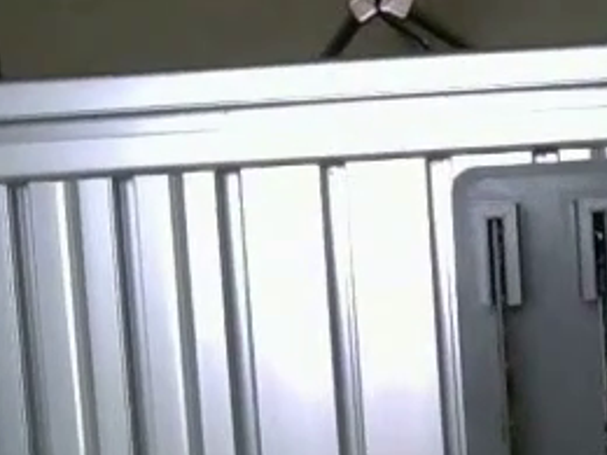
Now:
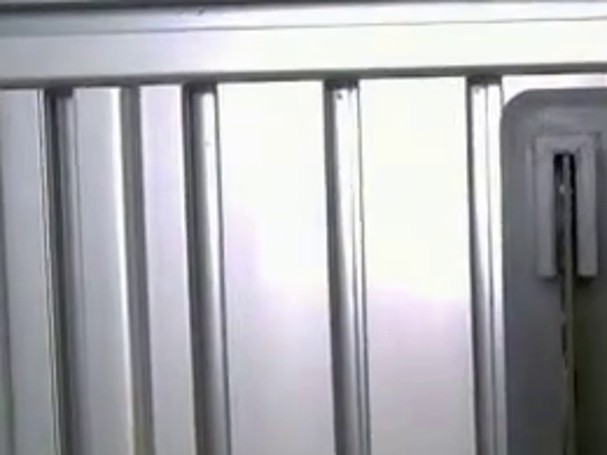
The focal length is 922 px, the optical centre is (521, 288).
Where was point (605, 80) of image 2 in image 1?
[528, 157]
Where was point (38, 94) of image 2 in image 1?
[107, 181]
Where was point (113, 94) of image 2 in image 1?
[163, 179]
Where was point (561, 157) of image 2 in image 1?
[491, 221]
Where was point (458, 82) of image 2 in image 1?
[420, 162]
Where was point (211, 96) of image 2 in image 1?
[236, 178]
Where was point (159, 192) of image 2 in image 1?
[199, 251]
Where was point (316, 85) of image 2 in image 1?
[314, 167]
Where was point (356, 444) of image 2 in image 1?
[353, 434]
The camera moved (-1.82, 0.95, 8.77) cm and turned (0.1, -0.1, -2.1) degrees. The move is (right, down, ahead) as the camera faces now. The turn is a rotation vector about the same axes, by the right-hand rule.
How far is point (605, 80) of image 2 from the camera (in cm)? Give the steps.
In image 1: (528, 157)
Lens distortion: small
With the camera's turn undone = (528, 157) rotated by (-0.1, 0.1, 2.1) degrees = (534, 159)
Disparity in y = 159 − 80 = 79 px
Pixels from centre = 159 − 288 = -129 px
Depth = (focal length × move down − pixels from centre × move ahead) / disparity = (922 × 0.95 − (-129) × 8.77) / 79 = (875.9 − (-1131.33)) / 79 = 2007.23 / 79 = 25.4 cm
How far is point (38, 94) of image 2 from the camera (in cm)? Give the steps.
In image 1: (107, 181)
Lens distortion: small
With the camera's turn undone = (107, 181) rotated by (-0.1, 0.1, 2.1) degrees = (113, 168)
Disparity in x = 113 − 38 = 75 px
Pixels from centre = 113 − 521 = -408 px
Depth = (focal length × move right − pixels from centre × move ahead) / disparity = (922 × (-1.82) − (-408) × 8.77) / 75 = (-1678.04 − (-3578.16)) / 75 = 1900.12 / 75 = 25.3 cm
